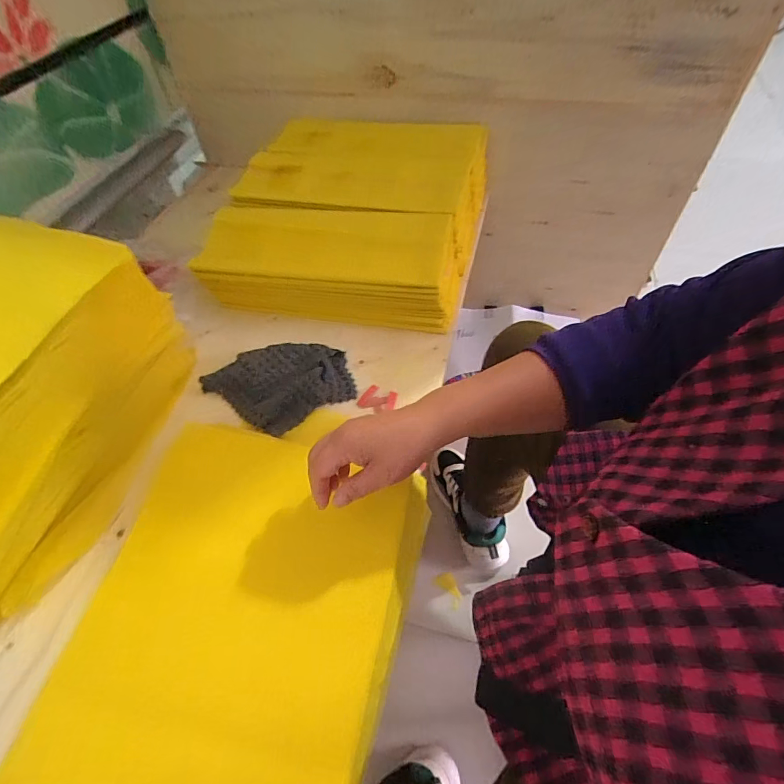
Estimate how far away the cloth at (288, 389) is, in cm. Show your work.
Edge pixels: (232, 409), (344, 353)
Physical span ≈ 16.8 cm
Span in pixels = √((344 − 232)² + (409 − 353)²) = 125 px
Focal length ≈ 420 px
Distance from the camera = focal length × physical span / span in pixels = 420 × 16.8 / 125 = 56.4 cm
